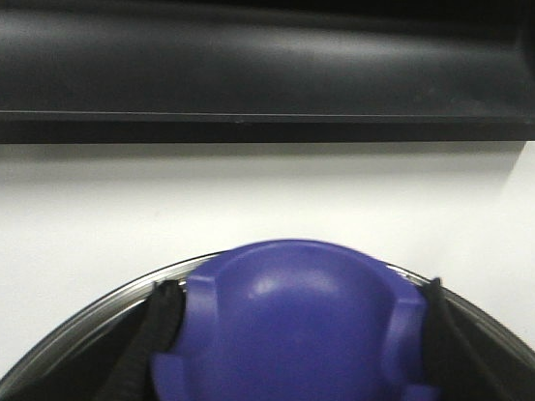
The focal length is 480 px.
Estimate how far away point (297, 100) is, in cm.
37.5
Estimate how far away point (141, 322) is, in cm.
8.8
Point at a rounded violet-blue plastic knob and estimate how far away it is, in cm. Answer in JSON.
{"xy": [300, 335], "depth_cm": 11.3}
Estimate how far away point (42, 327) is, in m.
0.409
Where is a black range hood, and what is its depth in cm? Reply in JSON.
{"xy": [106, 55], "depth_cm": 34.4}
